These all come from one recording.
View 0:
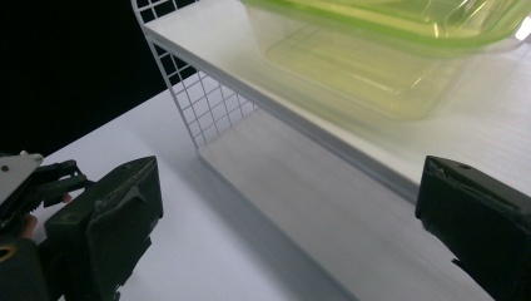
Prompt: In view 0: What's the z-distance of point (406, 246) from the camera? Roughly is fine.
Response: Around 28 centimeters

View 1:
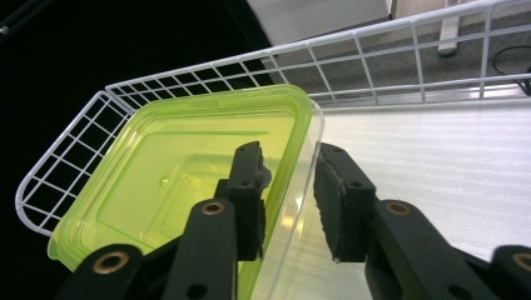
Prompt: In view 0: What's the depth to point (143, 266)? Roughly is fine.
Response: Around 32 centimeters

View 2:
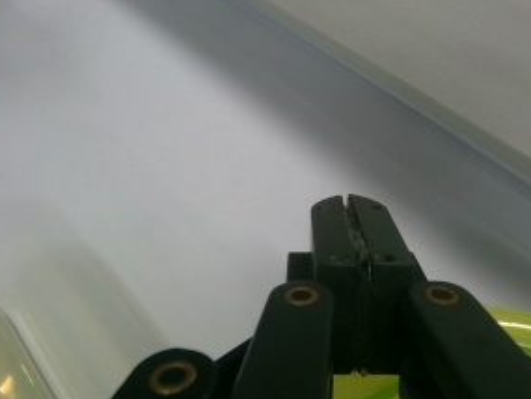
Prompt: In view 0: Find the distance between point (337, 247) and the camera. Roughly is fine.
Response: Around 29 centimeters

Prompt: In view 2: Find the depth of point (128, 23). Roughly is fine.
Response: Around 25 centimeters

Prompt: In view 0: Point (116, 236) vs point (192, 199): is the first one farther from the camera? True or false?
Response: False

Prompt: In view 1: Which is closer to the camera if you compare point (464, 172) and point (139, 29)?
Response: Point (464, 172)

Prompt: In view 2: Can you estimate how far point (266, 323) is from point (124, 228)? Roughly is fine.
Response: Around 14 centimeters

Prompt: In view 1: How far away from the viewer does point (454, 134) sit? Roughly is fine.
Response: Around 13 centimeters

